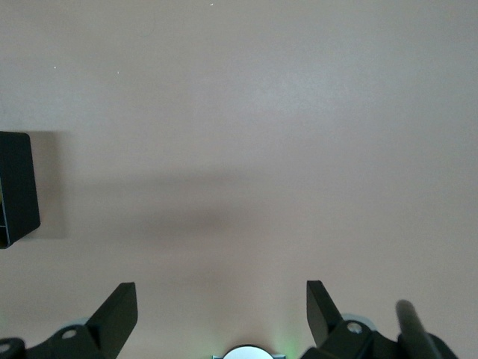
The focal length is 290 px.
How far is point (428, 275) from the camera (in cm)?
66.7
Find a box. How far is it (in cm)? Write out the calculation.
Pixel: (19, 187)
Edges: (20, 132), (20, 238)
Apparent size = 238 - 132 = 106 px
Actual size ≈ 22.6 cm
Depth = focal length × actual size / apparent size = 290 × 22.6 / 106 = 61.8 cm
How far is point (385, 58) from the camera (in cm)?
58.6
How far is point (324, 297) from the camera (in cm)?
12.9
